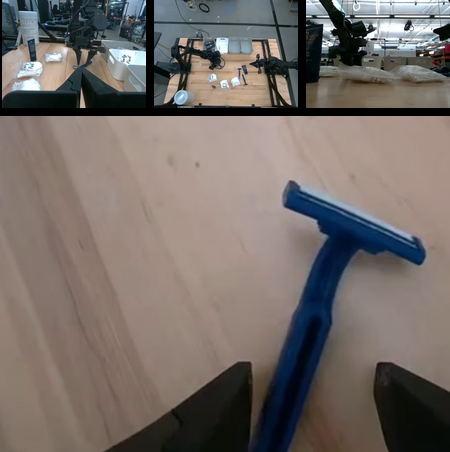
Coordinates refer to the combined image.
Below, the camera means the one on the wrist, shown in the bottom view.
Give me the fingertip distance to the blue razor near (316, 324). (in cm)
1.7
